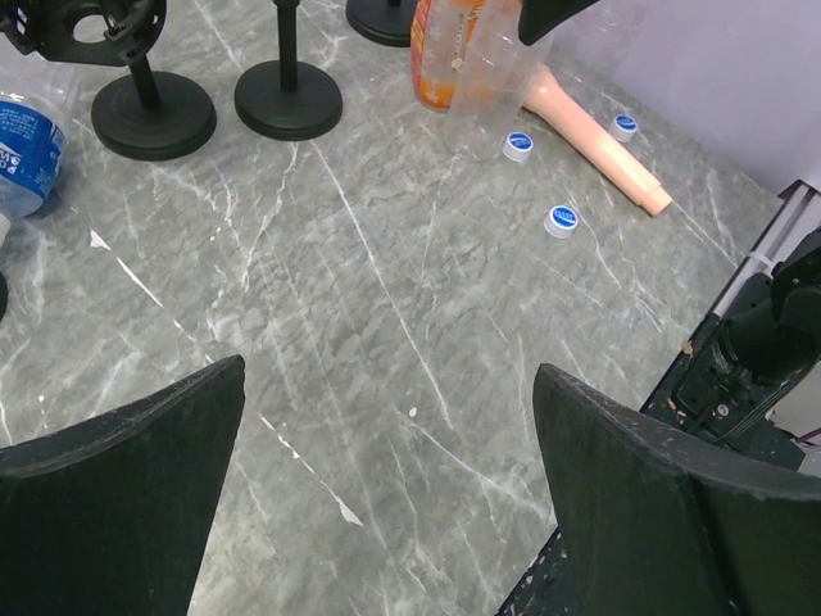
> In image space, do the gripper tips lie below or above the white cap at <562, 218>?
Below
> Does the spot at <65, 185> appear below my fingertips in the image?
No
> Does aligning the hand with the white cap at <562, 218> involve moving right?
Yes
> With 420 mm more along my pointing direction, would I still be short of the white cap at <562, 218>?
No
